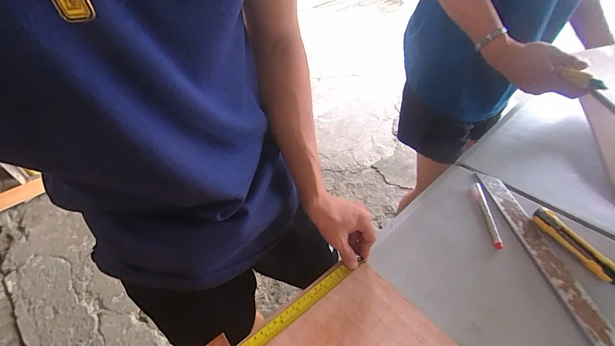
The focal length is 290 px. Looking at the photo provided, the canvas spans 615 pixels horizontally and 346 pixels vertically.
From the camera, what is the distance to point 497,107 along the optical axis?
2.568ft

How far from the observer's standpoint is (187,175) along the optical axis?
25.4 centimetres

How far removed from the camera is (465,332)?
1.268ft

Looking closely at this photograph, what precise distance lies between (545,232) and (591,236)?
8.1 cm

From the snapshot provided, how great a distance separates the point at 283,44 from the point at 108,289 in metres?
1.384

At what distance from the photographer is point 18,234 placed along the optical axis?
59.52 inches

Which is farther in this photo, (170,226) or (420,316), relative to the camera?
(420,316)

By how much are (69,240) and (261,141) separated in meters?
1.574

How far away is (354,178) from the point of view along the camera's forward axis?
1732 millimetres

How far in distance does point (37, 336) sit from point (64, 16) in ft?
4.984

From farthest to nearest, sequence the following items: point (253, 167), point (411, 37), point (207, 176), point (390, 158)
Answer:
point (390, 158) → point (411, 37) → point (253, 167) → point (207, 176)

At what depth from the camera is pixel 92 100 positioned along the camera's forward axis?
0.568 ft

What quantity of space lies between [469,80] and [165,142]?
25.63 inches

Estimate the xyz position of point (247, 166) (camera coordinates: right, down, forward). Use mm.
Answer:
(-70, -8, 343)

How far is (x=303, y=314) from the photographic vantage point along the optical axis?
400 millimetres

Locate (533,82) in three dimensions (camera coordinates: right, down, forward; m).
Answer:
(0.411, -0.164, 0.532)

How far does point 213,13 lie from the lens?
0.668ft

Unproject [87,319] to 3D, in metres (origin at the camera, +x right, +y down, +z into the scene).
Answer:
(-0.873, 0.581, 1.162)

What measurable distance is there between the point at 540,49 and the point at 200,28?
1.978 feet

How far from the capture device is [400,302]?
40.8cm

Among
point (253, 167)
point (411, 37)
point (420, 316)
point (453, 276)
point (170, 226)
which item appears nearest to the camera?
point (170, 226)

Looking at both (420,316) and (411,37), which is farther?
(411,37)

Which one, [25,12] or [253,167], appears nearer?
[25,12]
